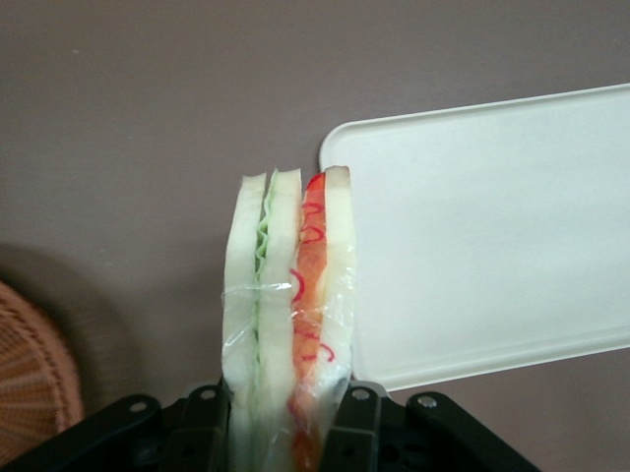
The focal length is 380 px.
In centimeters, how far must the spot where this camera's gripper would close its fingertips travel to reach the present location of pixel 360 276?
22.3

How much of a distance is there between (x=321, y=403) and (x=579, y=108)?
16.20 inches

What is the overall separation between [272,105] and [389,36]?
0.131m

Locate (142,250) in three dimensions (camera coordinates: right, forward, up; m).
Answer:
(-0.168, 0.365, -0.009)

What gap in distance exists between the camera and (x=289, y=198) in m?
0.172

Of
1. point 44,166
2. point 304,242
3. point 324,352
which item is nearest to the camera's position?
point 324,352

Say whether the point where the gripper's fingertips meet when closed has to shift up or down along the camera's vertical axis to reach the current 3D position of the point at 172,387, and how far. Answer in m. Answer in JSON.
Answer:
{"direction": "down", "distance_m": 0.093}

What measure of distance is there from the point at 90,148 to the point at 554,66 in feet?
1.496

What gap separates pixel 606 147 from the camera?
385 mm

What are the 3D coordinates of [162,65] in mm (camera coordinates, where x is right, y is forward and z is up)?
(-144, 353, 164)

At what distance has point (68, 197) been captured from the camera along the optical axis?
0.356 metres

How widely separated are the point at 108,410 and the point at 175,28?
355mm

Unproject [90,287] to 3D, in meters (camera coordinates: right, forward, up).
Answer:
(-0.218, 0.364, -0.044)

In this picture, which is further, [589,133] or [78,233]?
[589,133]

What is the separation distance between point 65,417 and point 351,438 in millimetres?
325

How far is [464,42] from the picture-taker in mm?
368

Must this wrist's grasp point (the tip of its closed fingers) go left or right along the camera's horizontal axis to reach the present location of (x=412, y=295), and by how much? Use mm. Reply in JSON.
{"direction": "right", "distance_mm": 108}

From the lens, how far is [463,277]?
1.265 ft

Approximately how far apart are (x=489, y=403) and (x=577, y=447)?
0.112 meters

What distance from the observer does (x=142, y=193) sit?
0.361 m

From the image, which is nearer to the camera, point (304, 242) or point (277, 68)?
point (304, 242)

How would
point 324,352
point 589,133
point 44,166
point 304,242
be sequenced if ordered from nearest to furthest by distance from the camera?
point 324,352
point 304,242
point 44,166
point 589,133

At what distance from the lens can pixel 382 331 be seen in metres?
0.384

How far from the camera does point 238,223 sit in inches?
6.44

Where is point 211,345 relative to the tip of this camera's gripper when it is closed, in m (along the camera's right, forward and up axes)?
(-0.093, 0.213, -0.051)

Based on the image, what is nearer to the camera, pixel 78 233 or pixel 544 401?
pixel 78 233

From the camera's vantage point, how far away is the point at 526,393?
0.401 meters
